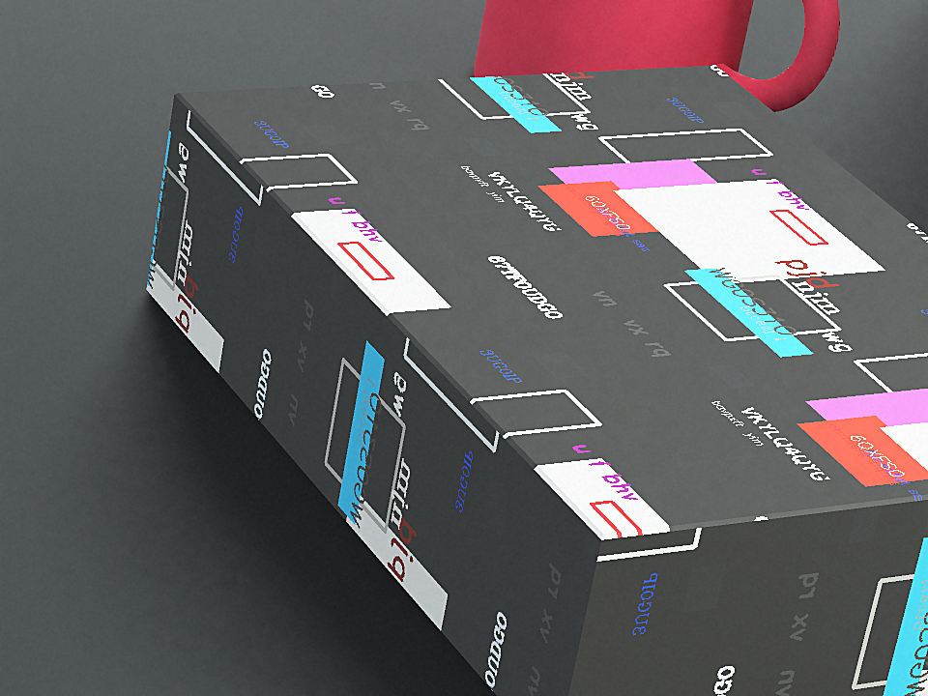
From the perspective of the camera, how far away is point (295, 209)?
0.864 metres

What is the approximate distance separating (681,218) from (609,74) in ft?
0.284

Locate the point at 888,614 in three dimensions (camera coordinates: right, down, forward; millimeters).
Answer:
(93, 58, 801)

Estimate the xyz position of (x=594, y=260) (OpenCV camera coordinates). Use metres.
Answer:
(0.031, -0.021, 0.867)

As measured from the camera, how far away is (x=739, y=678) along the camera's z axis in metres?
0.788

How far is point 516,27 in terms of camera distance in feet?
3.525

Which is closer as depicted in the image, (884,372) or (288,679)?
(288,679)

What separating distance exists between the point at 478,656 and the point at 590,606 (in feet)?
0.164

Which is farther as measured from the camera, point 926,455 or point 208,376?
point 208,376

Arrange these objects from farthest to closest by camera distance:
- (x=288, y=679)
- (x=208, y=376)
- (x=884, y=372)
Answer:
(x=208, y=376), (x=884, y=372), (x=288, y=679)

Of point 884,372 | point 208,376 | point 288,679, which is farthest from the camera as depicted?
point 208,376

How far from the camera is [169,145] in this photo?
0.919 metres

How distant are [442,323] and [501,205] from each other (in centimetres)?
7.0

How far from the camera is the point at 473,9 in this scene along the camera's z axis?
1152mm

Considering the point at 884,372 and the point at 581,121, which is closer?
the point at 884,372

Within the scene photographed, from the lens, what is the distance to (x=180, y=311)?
0.921 metres

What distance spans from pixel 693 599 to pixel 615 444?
3.9 cm

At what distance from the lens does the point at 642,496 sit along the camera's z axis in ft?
2.517

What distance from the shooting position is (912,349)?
0.852 m

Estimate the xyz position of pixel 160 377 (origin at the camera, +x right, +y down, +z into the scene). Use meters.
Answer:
(-0.074, 0.007, 0.899)

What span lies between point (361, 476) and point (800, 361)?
4.10 inches

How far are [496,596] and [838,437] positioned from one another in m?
0.084

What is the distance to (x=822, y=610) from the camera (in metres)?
0.790
